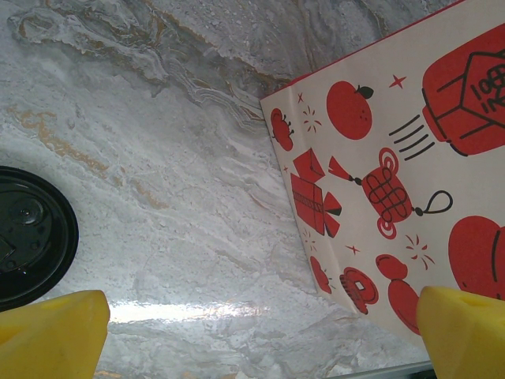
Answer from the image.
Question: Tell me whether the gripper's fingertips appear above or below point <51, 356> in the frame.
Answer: above

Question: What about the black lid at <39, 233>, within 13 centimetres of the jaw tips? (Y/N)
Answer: N

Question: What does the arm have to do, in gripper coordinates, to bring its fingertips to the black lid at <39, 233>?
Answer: 15.1 centimetres left / 4.5 centimetres down / 10.6 centimetres forward

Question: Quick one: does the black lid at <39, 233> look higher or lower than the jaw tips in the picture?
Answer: higher

